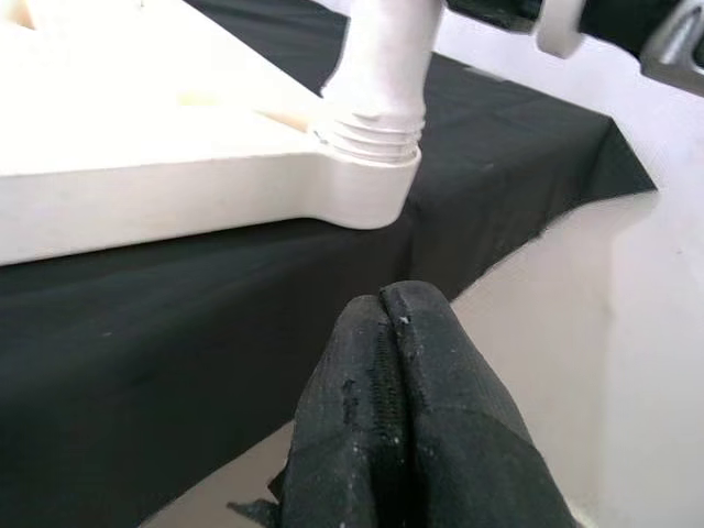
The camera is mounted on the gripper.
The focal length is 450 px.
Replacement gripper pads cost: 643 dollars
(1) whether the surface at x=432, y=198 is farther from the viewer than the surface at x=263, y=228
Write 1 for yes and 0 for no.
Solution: 1
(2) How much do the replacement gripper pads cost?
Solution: They cost 643 dollars.
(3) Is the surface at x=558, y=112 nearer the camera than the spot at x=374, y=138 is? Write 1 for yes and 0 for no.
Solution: 0
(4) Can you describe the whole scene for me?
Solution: A smooth white object with a rounded corner rests on a surface draped in black cloth, and a white post with ridges around its base stands at that corner. Dark gripper fingers point in from the bottom, and part of a black and silver device shows at the top right. The background beyond the cloth is pale.
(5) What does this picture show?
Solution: It shows dark gripper fingers in front of a black-draped surface that holds a white piece with a ridged white post at its corner.
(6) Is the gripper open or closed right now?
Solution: It looks closed.
